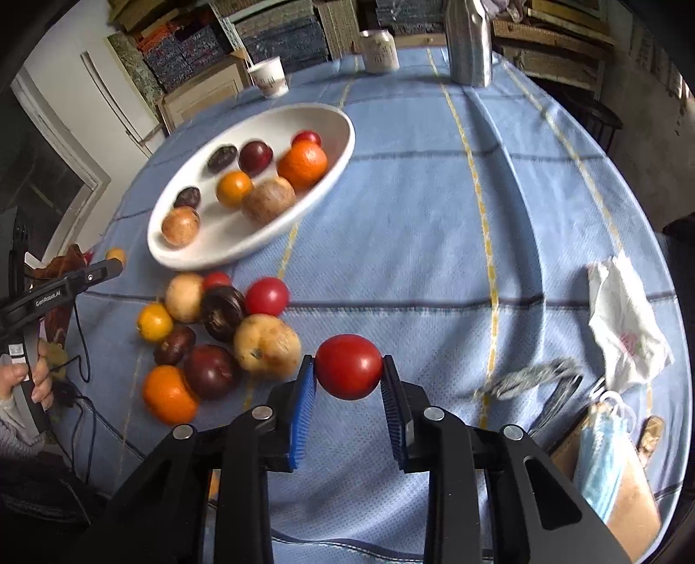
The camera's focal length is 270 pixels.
Which is at a greater distance from the camera, pixel x=195, y=108 or pixel x=123, y=333? Tell me briefly.
=> Pixel x=195, y=108 is the farther one.
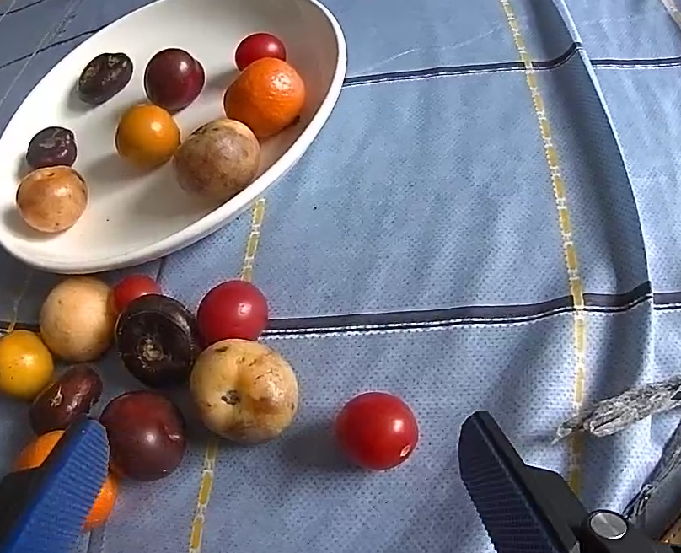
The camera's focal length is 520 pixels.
Which is at a greater distance from the camera, pixel x=338, y=490 or pixel x=242, y=124? Tell me briefly.
=> Pixel x=242, y=124 is the farther one.
